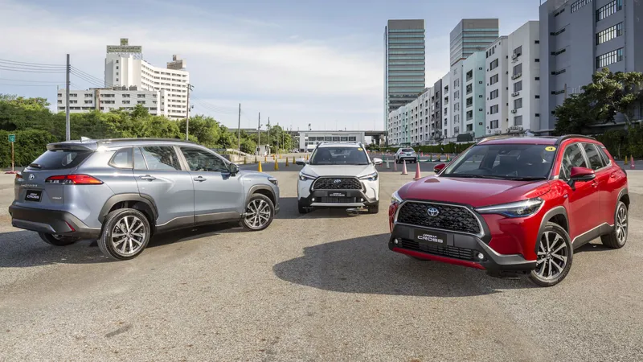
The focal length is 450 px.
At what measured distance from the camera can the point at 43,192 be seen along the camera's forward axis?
5.82 m

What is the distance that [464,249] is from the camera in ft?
14.9

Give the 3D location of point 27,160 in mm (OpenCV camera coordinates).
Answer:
(-20784, -1450, 31891)

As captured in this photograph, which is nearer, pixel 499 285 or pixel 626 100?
pixel 499 285

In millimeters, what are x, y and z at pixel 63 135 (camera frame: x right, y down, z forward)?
(-29967, -5283, 52438)

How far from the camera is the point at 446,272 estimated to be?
547cm

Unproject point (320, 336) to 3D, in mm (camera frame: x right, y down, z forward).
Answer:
(-10, 1234, 3576)

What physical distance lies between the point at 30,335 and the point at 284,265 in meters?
2.89

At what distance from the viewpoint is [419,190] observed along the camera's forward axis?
5117 millimetres

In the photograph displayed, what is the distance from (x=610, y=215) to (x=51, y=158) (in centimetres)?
775

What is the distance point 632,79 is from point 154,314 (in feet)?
183

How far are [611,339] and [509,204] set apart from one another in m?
1.46

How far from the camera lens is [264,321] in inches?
154

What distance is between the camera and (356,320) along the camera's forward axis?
3918 mm

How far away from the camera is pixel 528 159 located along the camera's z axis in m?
5.66

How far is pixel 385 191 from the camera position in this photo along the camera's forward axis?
15969 mm

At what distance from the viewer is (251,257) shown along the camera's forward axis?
630 centimetres

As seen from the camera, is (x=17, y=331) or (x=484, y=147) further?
(x=484, y=147)

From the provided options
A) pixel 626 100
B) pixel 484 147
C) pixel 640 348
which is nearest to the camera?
pixel 640 348

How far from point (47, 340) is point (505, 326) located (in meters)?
3.69

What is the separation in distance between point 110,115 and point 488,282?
77.7 m

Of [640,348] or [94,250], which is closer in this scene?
[640,348]

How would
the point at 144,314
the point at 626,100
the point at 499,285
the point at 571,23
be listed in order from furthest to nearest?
the point at 571,23, the point at 626,100, the point at 499,285, the point at 144,314
